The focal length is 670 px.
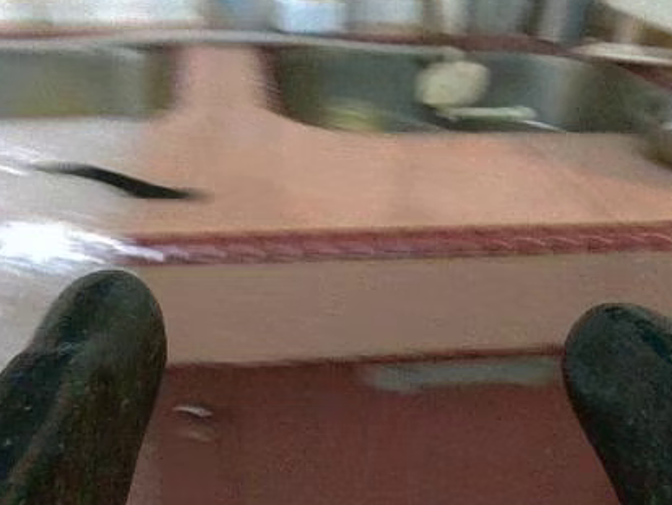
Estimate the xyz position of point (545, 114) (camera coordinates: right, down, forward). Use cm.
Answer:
(25.2, -16.6, 80.9)

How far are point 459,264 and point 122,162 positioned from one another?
0.679ft

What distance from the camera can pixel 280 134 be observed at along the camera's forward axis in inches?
18.62

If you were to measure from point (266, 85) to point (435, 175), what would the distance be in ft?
0.772

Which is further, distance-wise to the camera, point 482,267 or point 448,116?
point 448,116

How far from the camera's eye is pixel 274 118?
503 mm

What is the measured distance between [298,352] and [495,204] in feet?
0.462

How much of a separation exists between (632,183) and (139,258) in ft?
1.001

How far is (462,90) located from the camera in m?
0.790

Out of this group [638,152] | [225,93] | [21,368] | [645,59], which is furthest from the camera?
[645,59]

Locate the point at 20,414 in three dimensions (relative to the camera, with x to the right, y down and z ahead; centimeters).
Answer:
(-3.2, 1.6, 6.4)

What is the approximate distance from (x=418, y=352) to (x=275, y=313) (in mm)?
90

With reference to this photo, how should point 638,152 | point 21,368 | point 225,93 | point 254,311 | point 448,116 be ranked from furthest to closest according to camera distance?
point 448,116
point 225,93
point 638,152
point 254,311
point 21,368

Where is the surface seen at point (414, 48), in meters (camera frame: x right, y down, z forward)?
(0.087, -0.232, 0.763)

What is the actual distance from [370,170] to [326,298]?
107 mm

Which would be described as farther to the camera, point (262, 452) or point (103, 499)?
point (262, 452)

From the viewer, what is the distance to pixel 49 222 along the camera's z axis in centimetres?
31.6

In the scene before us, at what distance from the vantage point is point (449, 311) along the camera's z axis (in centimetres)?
36.3

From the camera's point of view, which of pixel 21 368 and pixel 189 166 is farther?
pixel 189 166

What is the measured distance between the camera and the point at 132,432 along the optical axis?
8.7cm

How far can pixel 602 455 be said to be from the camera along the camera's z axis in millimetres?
91

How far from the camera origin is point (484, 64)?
0.789 meters

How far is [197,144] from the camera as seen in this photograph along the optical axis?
0.449 metres
